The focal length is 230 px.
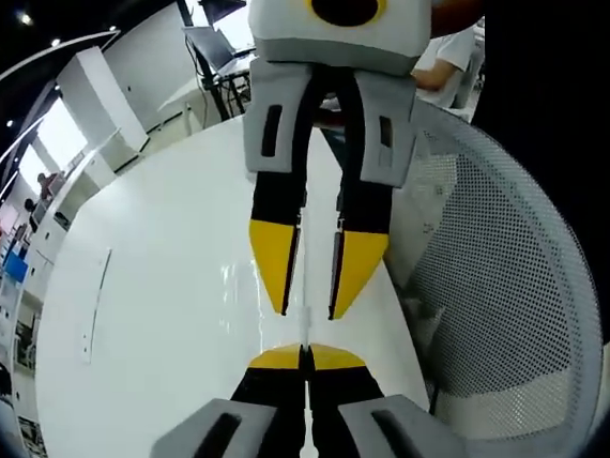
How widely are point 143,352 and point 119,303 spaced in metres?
0.14

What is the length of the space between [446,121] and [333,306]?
0.735 ft

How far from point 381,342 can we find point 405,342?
0.087 feet

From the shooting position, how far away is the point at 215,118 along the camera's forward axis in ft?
7.24

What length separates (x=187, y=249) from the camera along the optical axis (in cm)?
35.4

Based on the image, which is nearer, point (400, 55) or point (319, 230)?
point (400, 55)

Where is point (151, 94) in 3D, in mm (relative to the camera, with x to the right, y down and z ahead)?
(-3099, -2785, 3203)

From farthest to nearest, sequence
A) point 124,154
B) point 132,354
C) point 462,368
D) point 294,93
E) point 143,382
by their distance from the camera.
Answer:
point 124,154 > point 132,354 > point 143,382 > point 462,368 > point 294,93

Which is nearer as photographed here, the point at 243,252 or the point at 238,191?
the point at 243,252

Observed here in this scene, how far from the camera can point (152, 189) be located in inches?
20.86

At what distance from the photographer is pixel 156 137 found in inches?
133.10

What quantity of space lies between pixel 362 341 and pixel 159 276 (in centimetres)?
33.9

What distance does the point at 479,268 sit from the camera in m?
0.17

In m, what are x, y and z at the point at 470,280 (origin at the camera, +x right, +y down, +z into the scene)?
(0.166, 0.050, 0.178)

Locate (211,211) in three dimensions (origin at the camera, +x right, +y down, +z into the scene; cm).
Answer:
(-17.6, -3.4, 40.0)

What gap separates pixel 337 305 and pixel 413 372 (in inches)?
6.54

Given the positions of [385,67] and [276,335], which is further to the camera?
[276,335]

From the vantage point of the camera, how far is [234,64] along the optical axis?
0.71 metres

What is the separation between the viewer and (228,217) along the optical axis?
37.7 cm

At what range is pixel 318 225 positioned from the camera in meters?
0.33

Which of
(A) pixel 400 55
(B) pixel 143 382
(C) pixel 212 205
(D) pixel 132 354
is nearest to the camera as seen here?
(A) pixel 400 55

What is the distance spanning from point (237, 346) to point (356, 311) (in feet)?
0.49

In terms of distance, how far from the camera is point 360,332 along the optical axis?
0.23m
